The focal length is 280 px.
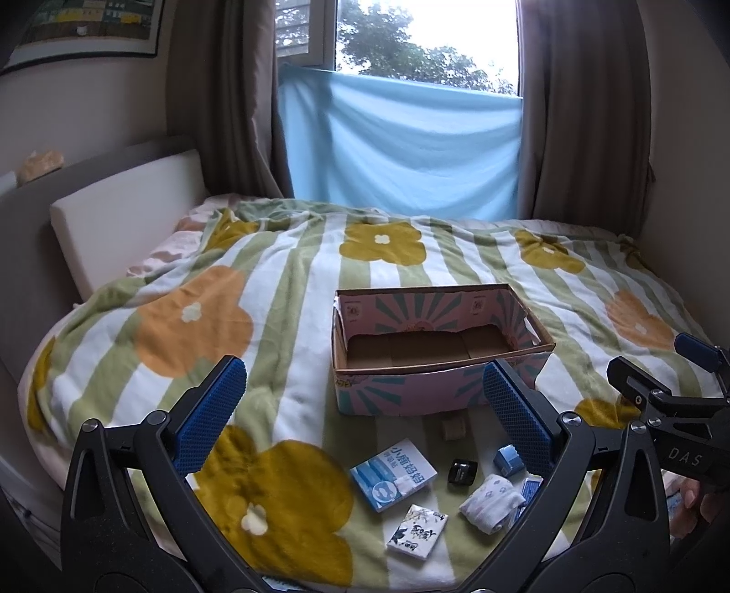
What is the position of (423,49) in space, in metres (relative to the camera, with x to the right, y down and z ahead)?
(0.248, -0.997, 0.905)

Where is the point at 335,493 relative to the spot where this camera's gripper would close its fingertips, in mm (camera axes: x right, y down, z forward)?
(-37, 224, 135)

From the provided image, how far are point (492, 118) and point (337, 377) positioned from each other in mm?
1226

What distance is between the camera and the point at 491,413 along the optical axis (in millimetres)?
364

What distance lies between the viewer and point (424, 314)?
19.12 inches

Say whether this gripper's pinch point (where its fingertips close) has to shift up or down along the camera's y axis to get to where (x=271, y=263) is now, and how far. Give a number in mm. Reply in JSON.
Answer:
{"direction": "up", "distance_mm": 70}

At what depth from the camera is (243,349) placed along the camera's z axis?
0.459 meters

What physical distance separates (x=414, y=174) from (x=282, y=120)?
0.622m

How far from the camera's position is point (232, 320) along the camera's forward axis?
1.597ft

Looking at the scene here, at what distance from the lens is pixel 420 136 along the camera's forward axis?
1.090 metres

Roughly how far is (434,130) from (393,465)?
1200 millimetres

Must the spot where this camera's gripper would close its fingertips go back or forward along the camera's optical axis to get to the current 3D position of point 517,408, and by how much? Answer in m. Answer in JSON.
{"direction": "back", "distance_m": 0.053}

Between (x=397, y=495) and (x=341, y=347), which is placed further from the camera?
(x=341, y=347)

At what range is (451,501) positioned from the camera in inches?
10.01

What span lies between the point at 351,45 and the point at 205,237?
39.54 inches

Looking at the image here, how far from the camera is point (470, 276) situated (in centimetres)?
68.1

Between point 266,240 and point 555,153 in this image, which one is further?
point 555,153

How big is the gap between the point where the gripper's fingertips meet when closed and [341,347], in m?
0.287

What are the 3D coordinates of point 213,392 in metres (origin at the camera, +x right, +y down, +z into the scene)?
(-0.052, 0.038, 0.080)

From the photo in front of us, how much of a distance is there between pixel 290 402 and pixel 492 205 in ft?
3.965

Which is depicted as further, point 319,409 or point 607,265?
point 607,265

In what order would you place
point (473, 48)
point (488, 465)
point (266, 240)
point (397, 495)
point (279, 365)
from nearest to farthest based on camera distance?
point (397, 495)
point (488, 465)
point (279, 365)
point (266, 240)
point (473, 48)

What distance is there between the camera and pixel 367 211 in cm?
97.5

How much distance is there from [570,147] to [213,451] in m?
1.439

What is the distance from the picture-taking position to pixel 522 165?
1.009 metres

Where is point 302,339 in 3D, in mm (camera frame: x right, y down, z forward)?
(-113, 107, 488)

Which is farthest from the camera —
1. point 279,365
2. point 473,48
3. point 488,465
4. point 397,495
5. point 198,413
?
point 473,48
